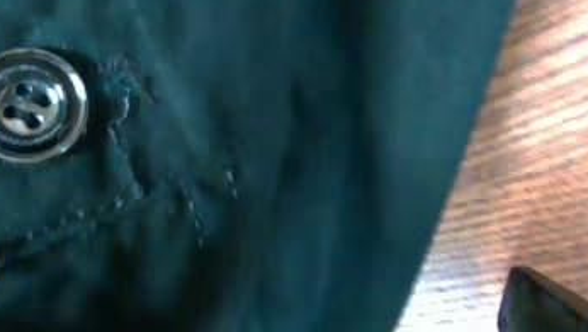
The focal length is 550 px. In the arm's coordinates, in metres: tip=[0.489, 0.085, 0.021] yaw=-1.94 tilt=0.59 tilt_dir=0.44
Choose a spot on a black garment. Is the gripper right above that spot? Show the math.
Black garment: at (271, 5)
Where the gripper would land: (279, 265)
Error right in the image ≈ 0.002 m
Error up in the image ≈ 0.050 m
Image right, in the arm's axes = (cos(yaw), sin(yaw)) = (cos(-1.94), sin(-1.94)) = (-0.361, -0.933)
Image up, in the arm's axes = (-sin(yaw), cos(yaw)) = (0.933, -0.361)
Move = error right × image right + error up × image up = 0.002 × (-0.361, -0.933) + 0.050 × (0.933, -0.361) = (0.046, -0.020) m
Goal = tip + move = (0.489, 0.085) + (0.046, -0.020) = (0.535, 0.065) m
Length of the move = √(0.046² + (-0.020)²) = 0.050 m
Lined up (within 0.02 m)? 0.050 ≥ 0.02, so no
